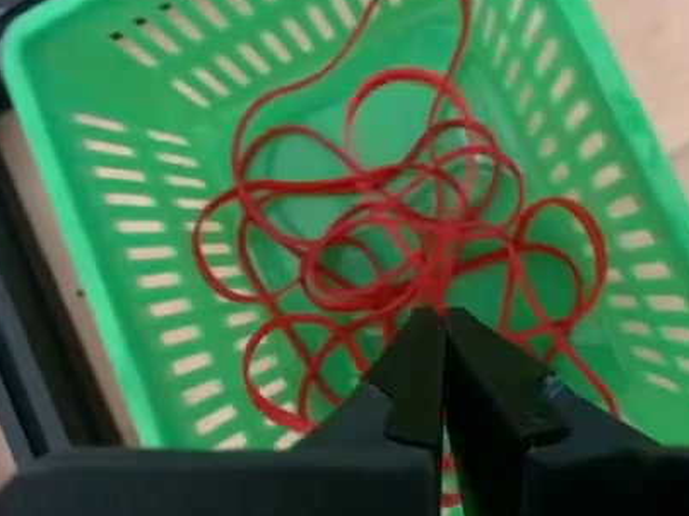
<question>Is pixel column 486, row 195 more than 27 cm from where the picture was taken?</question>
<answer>no</answer>
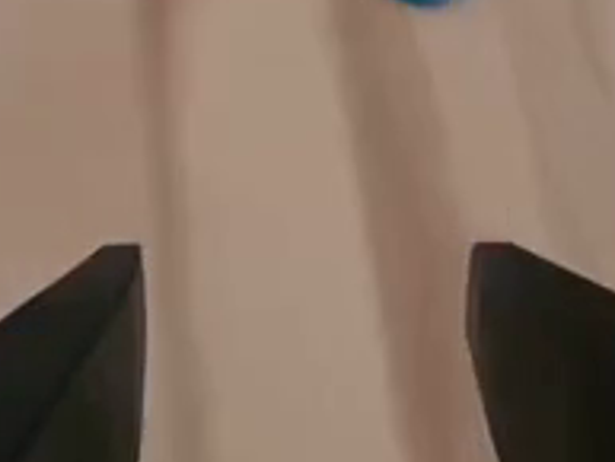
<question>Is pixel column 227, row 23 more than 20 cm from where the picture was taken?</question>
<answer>yes</answer>
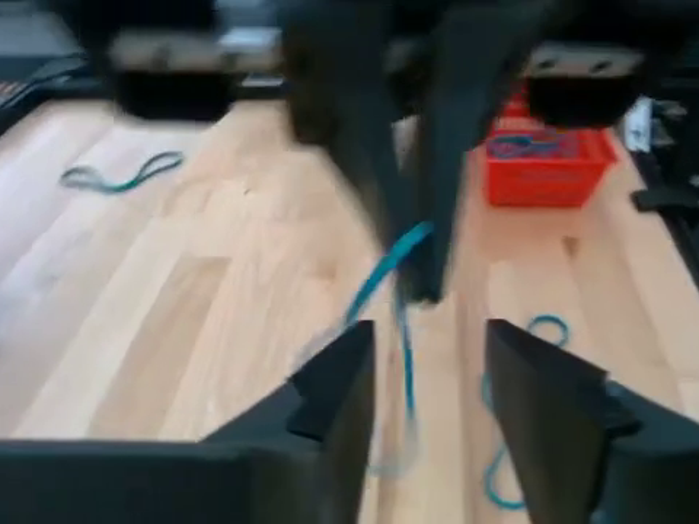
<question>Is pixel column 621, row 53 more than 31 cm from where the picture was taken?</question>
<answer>no</answer>
